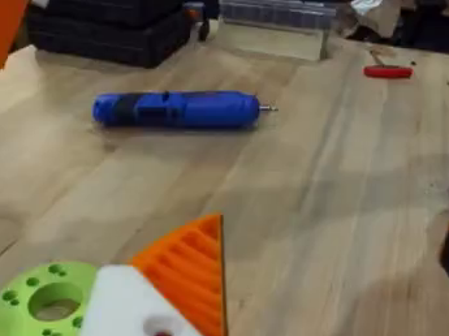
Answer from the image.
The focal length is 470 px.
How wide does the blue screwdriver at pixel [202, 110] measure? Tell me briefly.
My estimate is 4.1 cm.

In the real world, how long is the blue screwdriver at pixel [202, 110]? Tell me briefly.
24.5 cm end to end.

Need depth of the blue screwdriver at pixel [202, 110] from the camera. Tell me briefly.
Roughly 57.9 cm from the viewpoint.

